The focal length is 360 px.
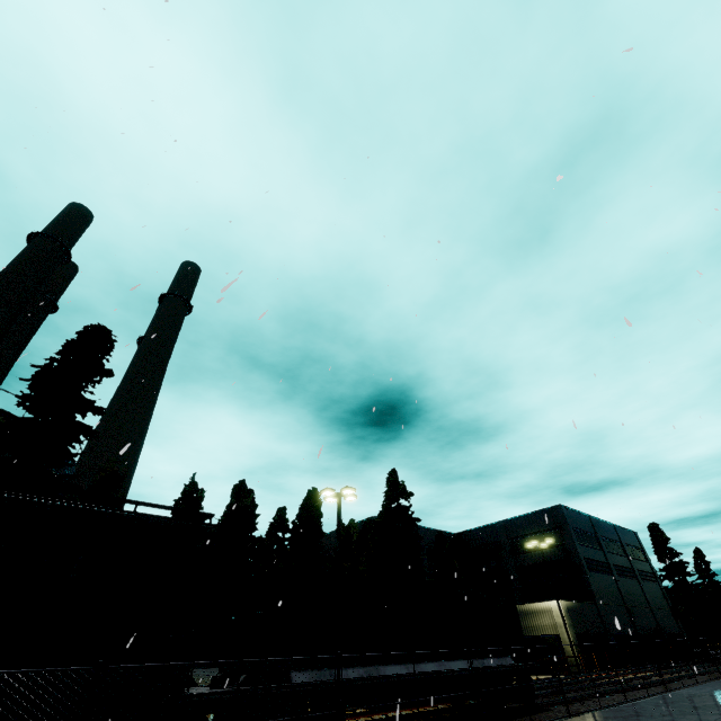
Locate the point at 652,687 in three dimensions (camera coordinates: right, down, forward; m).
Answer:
(15.76, 17.65, 19.44)

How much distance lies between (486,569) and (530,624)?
1344 centimetres

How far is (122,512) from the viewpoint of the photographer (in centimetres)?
868

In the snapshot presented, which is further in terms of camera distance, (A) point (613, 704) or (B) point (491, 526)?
(B) point (491, 526)

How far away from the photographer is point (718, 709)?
13.1 meters

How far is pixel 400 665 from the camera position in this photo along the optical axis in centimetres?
1150

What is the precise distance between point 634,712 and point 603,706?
2.22 meters

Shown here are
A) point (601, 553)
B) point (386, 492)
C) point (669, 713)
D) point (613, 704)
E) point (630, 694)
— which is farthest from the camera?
point (601, 553)

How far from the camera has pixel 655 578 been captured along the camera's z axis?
5212cm

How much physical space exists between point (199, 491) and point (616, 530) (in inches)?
2224

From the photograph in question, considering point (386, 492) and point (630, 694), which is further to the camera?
point (386, 492)

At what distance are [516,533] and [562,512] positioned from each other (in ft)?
22.1

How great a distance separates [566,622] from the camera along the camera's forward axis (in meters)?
32.3

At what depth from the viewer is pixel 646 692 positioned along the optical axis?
1822cm

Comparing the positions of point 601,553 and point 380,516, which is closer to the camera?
point 380,516

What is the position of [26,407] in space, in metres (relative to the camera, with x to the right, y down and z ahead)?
(-16.48, 2.31, 17.78)

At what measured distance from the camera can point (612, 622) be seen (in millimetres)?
37875

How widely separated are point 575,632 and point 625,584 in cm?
1839

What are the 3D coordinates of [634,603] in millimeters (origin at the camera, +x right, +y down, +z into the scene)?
(33243, 29421, 43688)

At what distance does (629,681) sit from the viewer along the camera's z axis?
22.5m

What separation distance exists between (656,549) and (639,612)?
105 ft

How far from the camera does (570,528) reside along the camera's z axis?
42.2 meters

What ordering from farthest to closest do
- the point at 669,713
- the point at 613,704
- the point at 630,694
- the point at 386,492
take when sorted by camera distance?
the point at 386,492 → the point at 630,694 → the point at 613,704 → the point at 669,713
